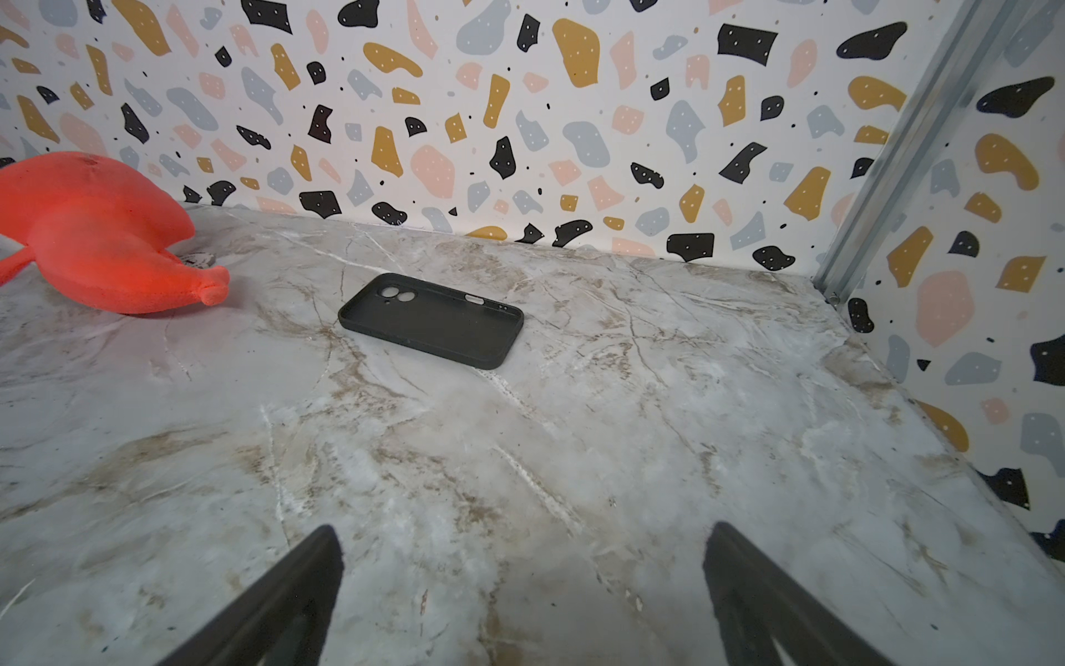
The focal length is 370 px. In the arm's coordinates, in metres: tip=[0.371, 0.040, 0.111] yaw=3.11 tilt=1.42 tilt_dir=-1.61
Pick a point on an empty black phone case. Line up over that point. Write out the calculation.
Empty black phone case: pixel (432, 319)
Spot straight below the gripper: below the image
Gap right in the image ≈ -0.075 m
Gap up in the image ≈ 0.226 m
Image right, in the arm's axes = (cos(yaw), sin(yaw)) = (cos(3.11), sin(3.11)) = (-1.000, 0.032)
Image up, in the arm's axes = (-sin(yaw), cos(yaw)) = (-0.032, -1.000)
Move = gap right × image right + gap up × image up = -0.075 × (-1.000, 0.032) + 0.226 × (-0.032, -1.000) = (0.068, -0.228) m
Goal = tip + move = (0.371, 0.040) + (0.068, -0.228) = (0.439, -0.188) m
Distance to move = √(0.068² + (-0.228)²) = 0.238 m
Lined up before the move (within 0.02 m)? 0.238 ≥ 0.02, so no
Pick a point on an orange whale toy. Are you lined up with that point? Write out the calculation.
Orange whale toy: pixel (98, 230)
Spot straight below the gripper: below the image
Gap right in the image ≈ -0.329 m
Gap up in the image ≈ 0.233 m
Image right, in the arm's axes = (cos(yaw), sin(yaw)) = (cos(3.11), sin(3.11)) = (-1.000, 0.032)
Image up, in the arm's axes = (-sin(yaw), cos(yaw)) = (-0.032, -1.000)
Move = gap right × image right + gap up × image up = -0.329 × (-1.000, 0.032) + 0.233 × (-0.032, -1.000) = (0.322, -0.244) m
Goal = tip + move = (0.371, 0.040) + (0.322, -0.244) = (0.693, -0.204) m
Distance to move = √(0.322² + (-0.244)²) = 0.404 m
Lined up (within 0.02 m)? 0.404 ≥ 0.02, so no
